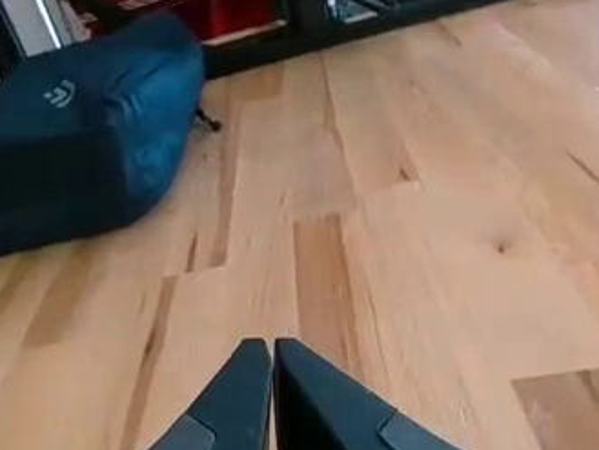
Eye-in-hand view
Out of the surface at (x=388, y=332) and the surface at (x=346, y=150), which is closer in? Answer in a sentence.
Comparing how far the surface at (x=388, y=332) and the surface at (x=346, y=150) are from the camera, the nearer is the surface at (x=388, y=332).
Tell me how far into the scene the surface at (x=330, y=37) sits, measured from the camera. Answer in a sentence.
The surface at (x=330, y=37) has a depth from the camera of 67 cm.
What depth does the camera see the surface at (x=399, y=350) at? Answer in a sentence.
The surface at (x=399, y=350) is at a depth of 28 cm.
